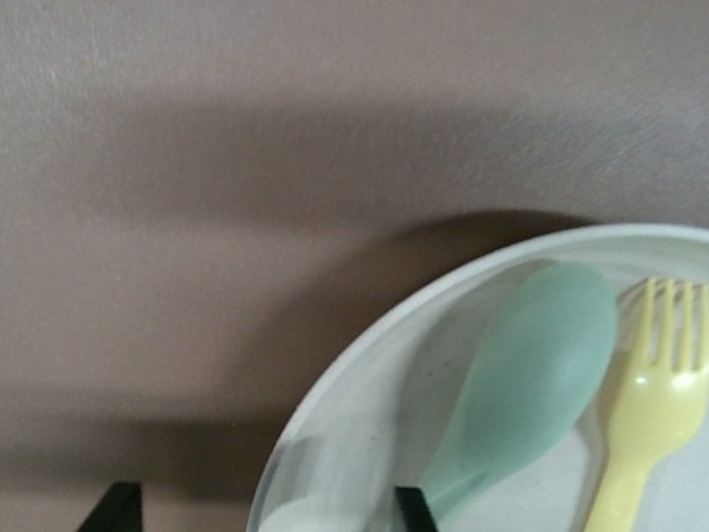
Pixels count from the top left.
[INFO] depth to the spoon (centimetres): 16.9
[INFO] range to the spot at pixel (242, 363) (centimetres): 17.1
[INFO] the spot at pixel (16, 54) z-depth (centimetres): 14.3
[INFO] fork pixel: (645, 407)
